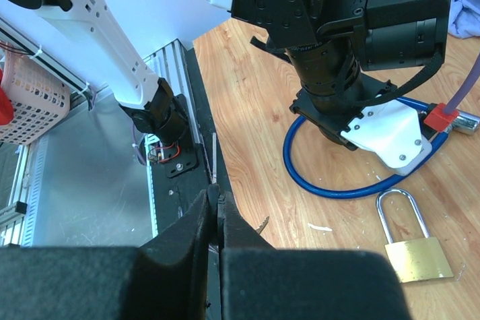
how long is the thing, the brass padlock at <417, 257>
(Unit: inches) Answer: 4.5 in
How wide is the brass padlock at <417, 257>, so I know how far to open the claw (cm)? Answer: 5.5 cm
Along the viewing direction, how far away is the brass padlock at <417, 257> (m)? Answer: 0.329 m
